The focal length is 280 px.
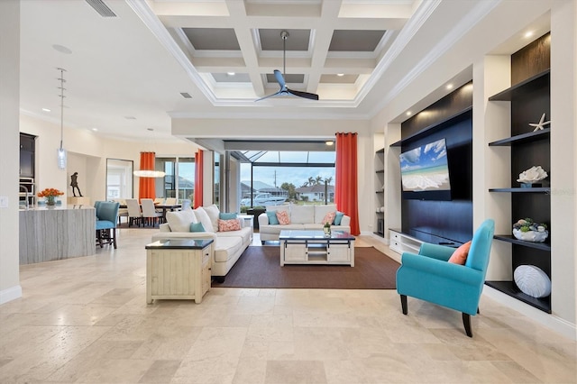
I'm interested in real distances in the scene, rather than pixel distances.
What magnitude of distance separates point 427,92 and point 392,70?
755mm

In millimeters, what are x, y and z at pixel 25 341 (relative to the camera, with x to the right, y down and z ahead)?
(-2033, 1155, 2141)

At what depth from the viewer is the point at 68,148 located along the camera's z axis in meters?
8.59

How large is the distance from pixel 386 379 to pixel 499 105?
9.95ft

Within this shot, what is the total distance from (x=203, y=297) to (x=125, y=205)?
874 centimetres

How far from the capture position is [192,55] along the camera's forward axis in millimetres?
4832

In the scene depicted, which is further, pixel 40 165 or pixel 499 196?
pixel 40 165

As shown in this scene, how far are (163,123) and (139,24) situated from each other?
17.1 feet

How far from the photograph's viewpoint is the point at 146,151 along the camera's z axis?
10805mm

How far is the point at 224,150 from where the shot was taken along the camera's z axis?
31.9ft

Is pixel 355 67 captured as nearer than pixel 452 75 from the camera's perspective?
No

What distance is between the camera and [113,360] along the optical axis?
190cm

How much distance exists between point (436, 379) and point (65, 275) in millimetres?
4592

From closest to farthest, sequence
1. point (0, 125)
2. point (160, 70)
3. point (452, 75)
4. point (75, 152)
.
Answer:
point (0, 125) < point (452, 75) < point (160, 70) < point (75, 152)

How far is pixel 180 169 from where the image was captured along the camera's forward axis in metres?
11.2

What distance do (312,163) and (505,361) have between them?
9705 mm

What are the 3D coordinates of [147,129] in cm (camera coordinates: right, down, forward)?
(-463, -206, 908)

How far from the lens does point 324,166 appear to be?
11250mm

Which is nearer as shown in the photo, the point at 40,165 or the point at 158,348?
the point at 158,348

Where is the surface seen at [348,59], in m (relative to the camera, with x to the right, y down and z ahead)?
(1.08, -2.38, 4.96)

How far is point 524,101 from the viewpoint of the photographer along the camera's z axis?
9.54 ft

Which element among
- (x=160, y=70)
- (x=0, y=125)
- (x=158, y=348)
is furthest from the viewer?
(x=160, y=70)

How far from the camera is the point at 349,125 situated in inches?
289
